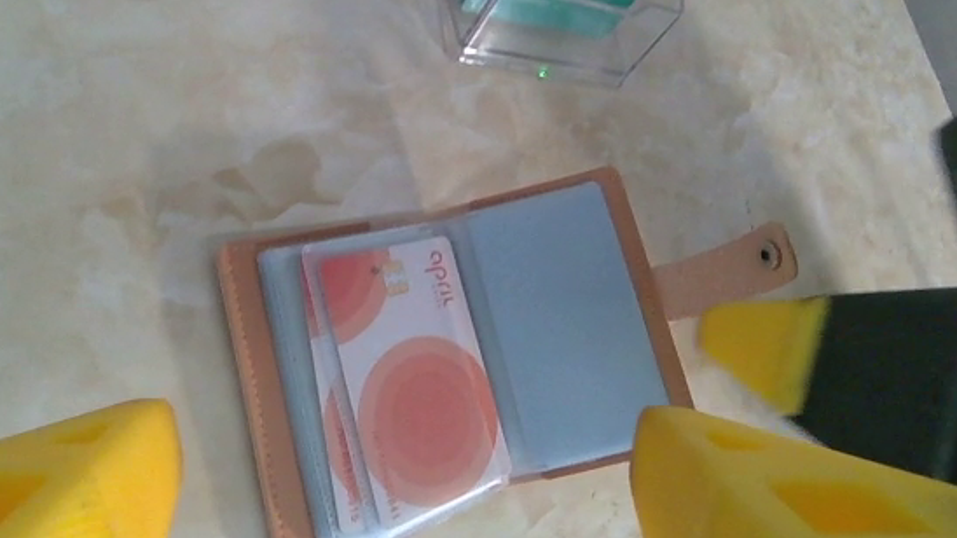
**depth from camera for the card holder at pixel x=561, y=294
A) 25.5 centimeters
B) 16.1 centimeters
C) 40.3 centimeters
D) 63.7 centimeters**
A

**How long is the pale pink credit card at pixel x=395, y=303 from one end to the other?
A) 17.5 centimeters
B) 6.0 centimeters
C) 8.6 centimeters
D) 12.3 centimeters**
C

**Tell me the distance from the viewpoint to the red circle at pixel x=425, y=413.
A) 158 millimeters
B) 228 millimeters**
B

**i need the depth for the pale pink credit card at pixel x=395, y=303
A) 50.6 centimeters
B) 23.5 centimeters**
B

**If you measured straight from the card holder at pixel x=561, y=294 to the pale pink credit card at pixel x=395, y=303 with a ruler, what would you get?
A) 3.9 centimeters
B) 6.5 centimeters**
B

